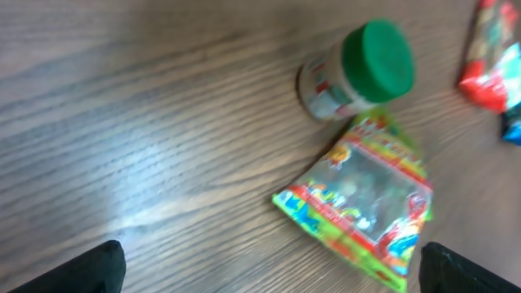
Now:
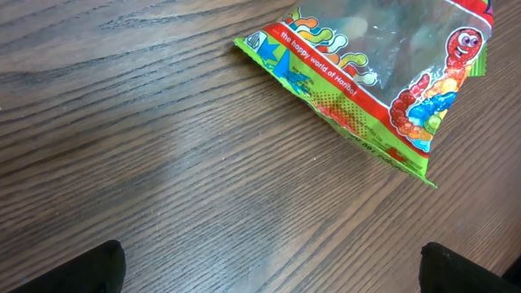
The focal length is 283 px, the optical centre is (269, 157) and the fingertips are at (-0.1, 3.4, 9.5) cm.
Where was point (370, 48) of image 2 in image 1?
[360, 205]
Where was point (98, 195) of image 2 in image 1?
out of view
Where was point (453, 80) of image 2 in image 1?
[415, 226]
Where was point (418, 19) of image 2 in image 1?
[387, 185]
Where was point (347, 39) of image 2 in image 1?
[346, 198]
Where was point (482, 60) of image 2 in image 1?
[430, 212]
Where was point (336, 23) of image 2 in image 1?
[337, 187]
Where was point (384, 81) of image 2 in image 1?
[371, 226]
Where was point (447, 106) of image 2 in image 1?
[414, 243]
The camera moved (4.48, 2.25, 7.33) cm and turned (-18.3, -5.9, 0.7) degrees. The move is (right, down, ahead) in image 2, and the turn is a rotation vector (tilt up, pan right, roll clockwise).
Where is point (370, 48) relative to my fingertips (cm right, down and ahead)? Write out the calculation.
Match in image 1: (360, 205)
Lens distortion: small
With the camera's turn undone = (360, 205) rotated by (18.3, 5.9, -0.7) degrees = (393, 112)
Disparity in y = 112 - 48 = 64 px
Pixels from centre = 112 - 157 = -45 px
Depth = (focal length * move down - pixels from centre * move ahead) / disparity = (283 * 2.25 - (-45) * 7.33) / 64 = (636.75 - (-329.85)) / 64 = 966.6 / 64 = 15.1 cm
Right of the camera = (x - centre x) * depth / focal length = (370 - 269) * 15.1 / 283 = 5.4 cm
Down from the camera = (y - centre y) * depth / focal length = (48 - 157) * 15.1 / 283 = -5.8 cm
From the fingertips = (right, down, depth) - fingertips = (5.4, -5.8, 15.1) - (-0.1, 3.4, 9.5) = (5.5, -9.2, 5.6) cm
Between the fingers? no
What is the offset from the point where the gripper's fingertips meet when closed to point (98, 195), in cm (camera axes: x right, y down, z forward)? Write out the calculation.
Match in image 1: out of view, so can't triangulate
Depth by eye ≈ 14.3 cm
Right of the camera = (x - centre x) * depth / focal length = (98 - 269) * 14.3 / 283 = -8.6 cm
Down from the camera = (y - centre y) * depth / focal length = (195 - 157) * 14.3 / 283 = 1.9 cm
From the fingertips = (right, down, depth) - fingertips = (-8.6, 1.9, 14.3) - (-0.1, 3.4, 9.5) = (-8.5, -1.5, 4.8) cm
Between the fingers? no
